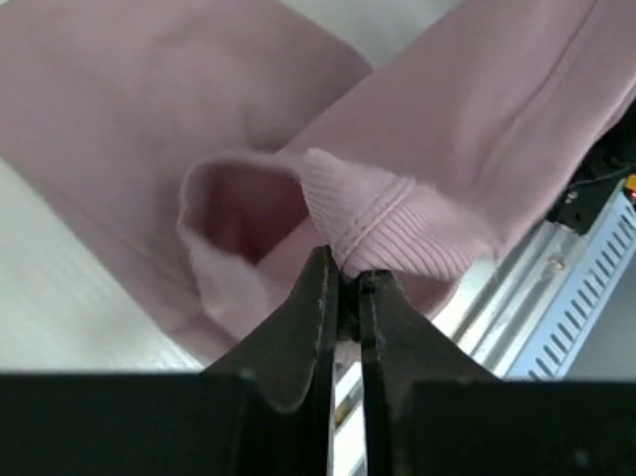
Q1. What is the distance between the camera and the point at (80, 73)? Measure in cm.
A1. 34.1 centimetres

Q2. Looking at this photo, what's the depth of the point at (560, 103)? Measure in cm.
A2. 17.9 centimetres

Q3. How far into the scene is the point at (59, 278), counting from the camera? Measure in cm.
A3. 32.0 centimetres

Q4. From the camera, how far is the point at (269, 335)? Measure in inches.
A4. 3.8 inches

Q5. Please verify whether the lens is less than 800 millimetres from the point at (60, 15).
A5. Yes

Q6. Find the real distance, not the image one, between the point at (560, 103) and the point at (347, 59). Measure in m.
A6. 0.247 metres

